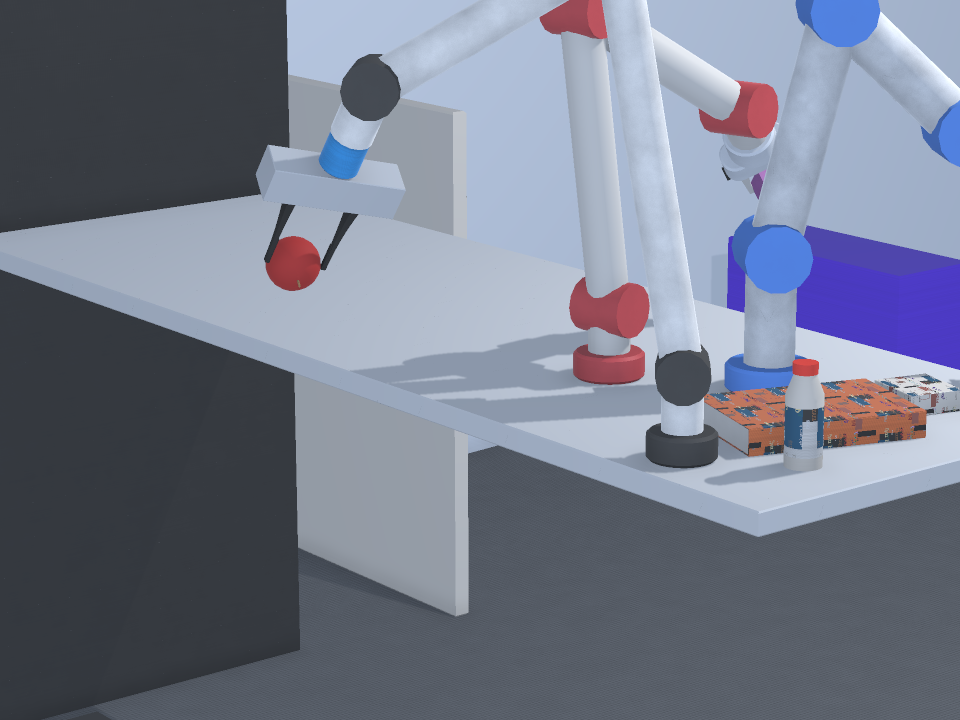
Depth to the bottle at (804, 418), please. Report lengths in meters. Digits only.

3.16

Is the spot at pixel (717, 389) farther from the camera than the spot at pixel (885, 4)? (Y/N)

N

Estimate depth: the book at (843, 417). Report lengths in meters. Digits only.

3.27

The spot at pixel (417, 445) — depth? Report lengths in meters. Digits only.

5.20

